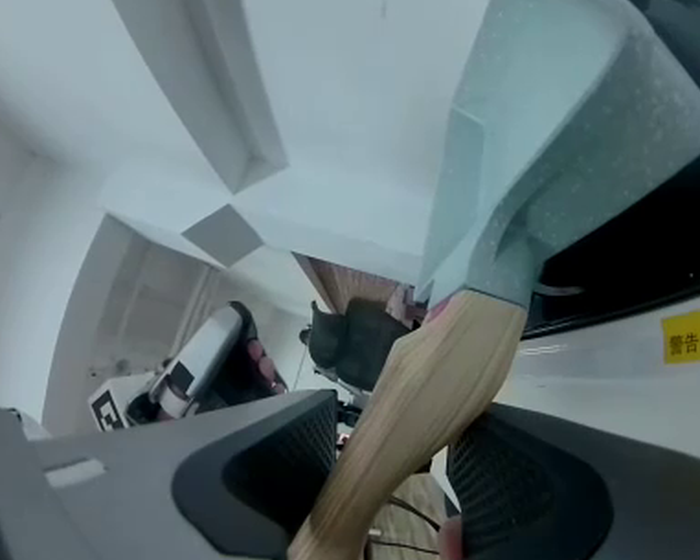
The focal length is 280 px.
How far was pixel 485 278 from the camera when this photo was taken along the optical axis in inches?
2.96

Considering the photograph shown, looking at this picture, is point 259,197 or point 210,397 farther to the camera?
point 259,197

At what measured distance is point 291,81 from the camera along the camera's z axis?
1.890 ft

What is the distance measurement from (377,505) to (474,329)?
0.06 meters

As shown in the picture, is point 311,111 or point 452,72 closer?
point 452,72

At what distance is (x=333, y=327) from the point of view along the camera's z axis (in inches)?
45.13

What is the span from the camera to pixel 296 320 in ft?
13.84

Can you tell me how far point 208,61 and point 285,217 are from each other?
49.7 cm

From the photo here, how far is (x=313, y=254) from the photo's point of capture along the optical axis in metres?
1.20

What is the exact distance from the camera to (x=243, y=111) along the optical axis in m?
0.71

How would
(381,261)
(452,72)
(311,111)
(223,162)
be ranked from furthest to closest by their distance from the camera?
1. (381,261)
2. (223,162)
3. (311,111)
4. (452,72)

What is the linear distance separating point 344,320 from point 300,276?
3.334ft

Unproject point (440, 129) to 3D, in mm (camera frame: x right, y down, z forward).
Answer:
(204, -358, 579)

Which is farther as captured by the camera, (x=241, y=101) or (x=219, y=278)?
(x=219, y=278)

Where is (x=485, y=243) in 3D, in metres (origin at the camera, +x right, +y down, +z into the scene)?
(0.040, -0.011, 0.076)

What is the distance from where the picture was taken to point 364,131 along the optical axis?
669 mm

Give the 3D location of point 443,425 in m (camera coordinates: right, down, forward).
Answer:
(0.026, 0.042, 0.072)

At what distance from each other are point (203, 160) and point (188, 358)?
74.5 centimetres

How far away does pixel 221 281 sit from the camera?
3398 mm

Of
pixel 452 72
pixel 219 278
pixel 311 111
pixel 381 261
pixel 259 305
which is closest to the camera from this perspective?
pixel 452 72

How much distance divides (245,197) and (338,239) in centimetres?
34.9

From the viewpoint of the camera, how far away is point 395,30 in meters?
0.39

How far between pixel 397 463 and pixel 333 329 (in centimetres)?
108.5
